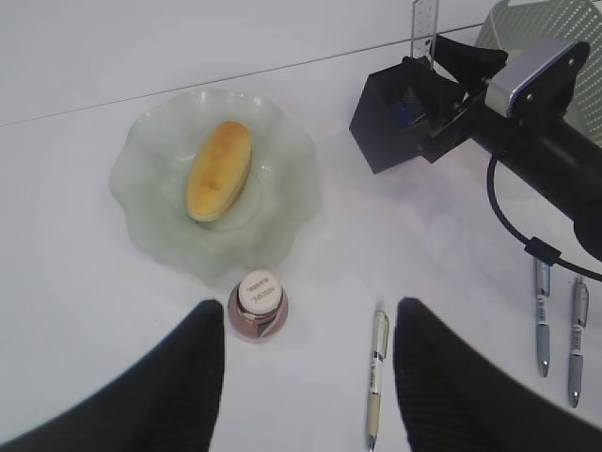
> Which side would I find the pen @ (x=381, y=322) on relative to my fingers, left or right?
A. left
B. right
B
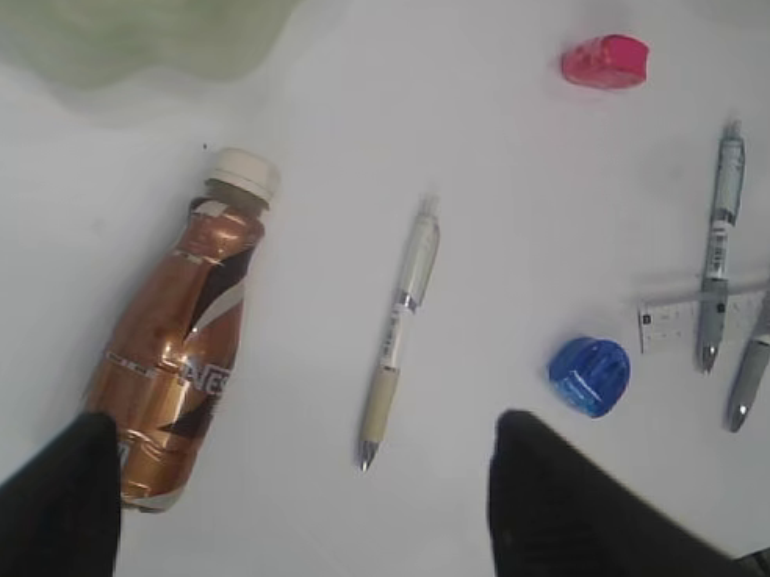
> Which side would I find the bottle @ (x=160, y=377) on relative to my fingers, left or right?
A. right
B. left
B
